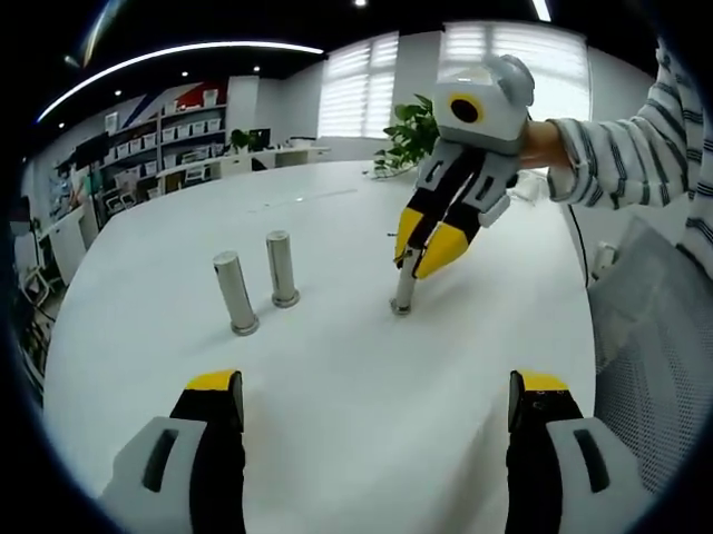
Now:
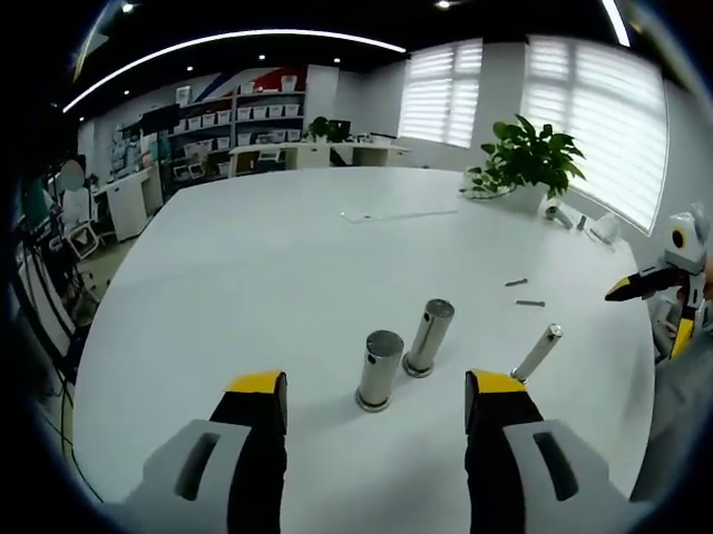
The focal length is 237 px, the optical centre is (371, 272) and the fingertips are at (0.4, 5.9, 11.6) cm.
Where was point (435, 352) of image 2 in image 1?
[292, 278]
